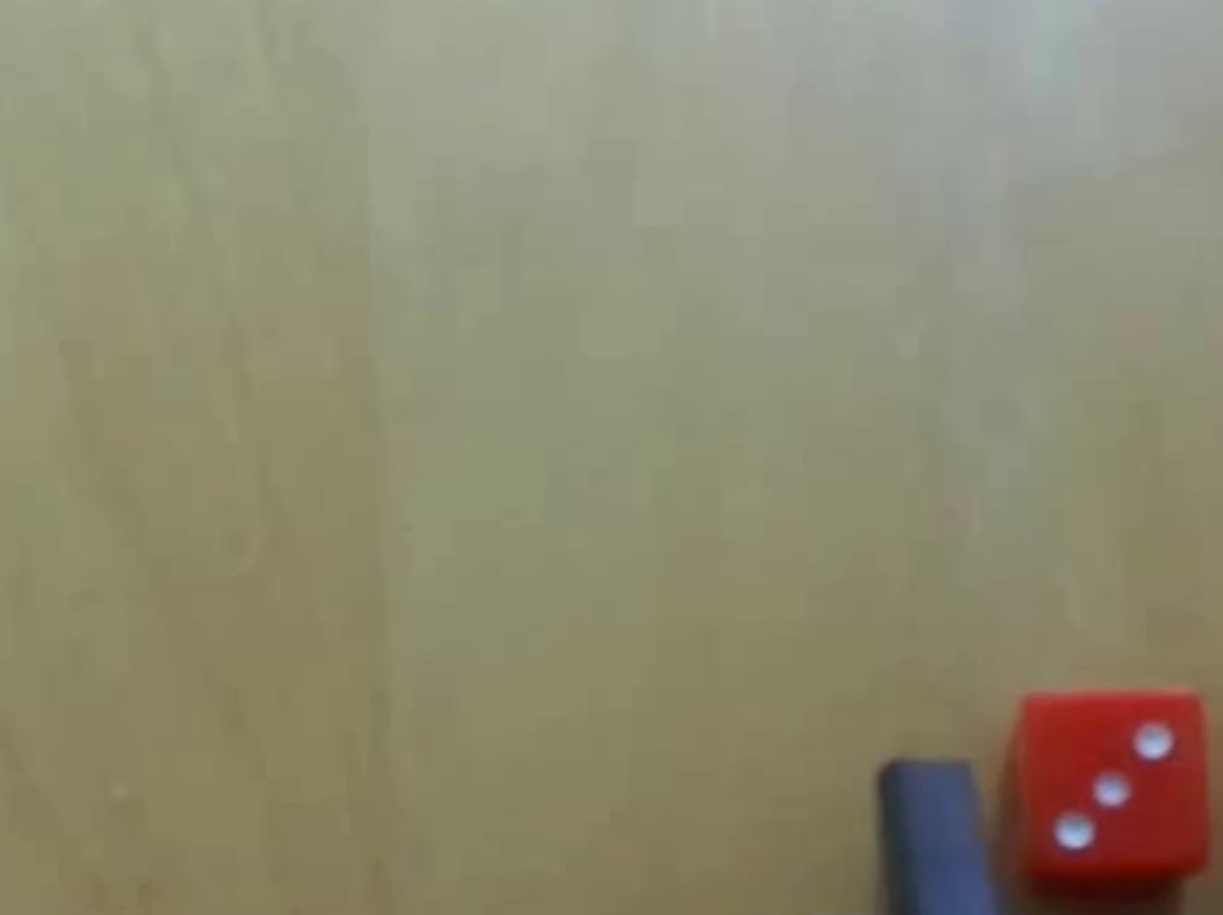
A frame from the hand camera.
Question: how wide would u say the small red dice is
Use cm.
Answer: 1.7 cm

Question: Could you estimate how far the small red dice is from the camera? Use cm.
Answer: 17.3 cm

